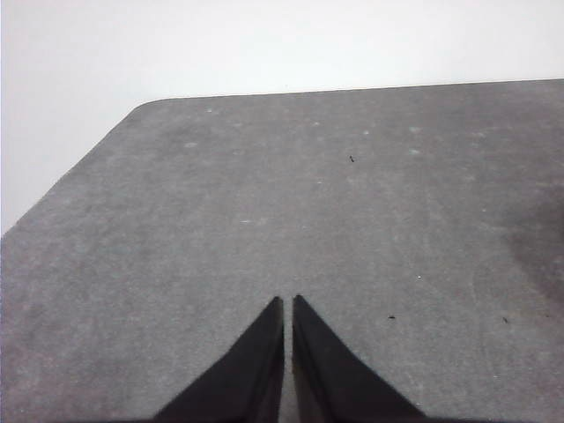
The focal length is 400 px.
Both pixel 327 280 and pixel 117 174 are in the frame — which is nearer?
pixel 327 280

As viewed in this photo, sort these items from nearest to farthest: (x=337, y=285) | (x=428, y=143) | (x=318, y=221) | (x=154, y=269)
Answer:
(x=337, y=285)
(x=154, y=269)
(x=318, y=221)
(x=428, y=143)

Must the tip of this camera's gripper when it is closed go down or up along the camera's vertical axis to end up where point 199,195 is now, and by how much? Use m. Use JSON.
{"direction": "up", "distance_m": 0.048}

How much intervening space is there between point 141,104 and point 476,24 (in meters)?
0.580

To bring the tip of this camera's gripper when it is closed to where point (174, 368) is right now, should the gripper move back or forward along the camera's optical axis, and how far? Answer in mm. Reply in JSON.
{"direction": "forward", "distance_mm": 123}

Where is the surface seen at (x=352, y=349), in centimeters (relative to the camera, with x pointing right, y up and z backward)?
(4.0, -8.6, -25.0)

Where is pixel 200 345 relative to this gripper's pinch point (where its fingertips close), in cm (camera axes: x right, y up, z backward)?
(-5.8, -5.7, -13.6)

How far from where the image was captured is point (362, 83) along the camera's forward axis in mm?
700

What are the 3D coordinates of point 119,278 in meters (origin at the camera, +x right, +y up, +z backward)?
(-0.134, -0.053, -0.318)

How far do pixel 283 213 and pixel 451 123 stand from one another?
0.307 m

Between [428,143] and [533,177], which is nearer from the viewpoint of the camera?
[533,177]

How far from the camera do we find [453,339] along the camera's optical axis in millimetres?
253

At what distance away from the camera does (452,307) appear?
27.5 centimetres

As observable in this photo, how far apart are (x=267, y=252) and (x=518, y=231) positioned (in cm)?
21.4

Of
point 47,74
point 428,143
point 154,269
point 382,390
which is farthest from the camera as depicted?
point 47,74

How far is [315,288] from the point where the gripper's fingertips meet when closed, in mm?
177

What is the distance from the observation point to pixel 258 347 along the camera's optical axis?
0.295 feet

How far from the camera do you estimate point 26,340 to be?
271 mm

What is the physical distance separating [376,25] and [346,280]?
508mm

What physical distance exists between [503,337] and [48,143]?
78.7cm

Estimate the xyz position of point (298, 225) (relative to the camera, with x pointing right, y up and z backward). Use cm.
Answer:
(0.9, -1.2, -36.8)

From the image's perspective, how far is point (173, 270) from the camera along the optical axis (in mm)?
324

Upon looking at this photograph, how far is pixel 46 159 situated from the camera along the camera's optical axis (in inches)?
29.85

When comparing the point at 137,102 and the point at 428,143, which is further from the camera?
the point at 137,102

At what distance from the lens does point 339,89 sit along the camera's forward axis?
2.317 feet

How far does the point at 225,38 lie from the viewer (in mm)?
660

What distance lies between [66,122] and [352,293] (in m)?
0.660
